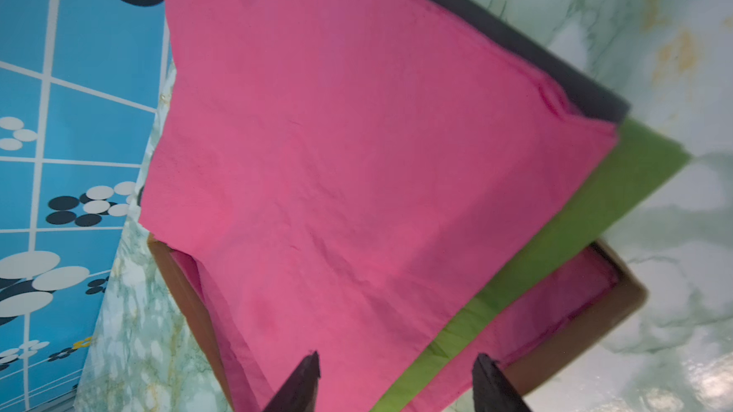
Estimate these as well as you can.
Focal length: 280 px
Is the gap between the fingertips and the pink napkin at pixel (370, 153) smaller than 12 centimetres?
yes
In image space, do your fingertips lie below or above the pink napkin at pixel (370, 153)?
below
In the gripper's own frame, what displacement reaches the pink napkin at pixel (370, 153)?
left by 0.8 centimetres, then up by 5.6 centimetres, then forward by 4.8 centimetres
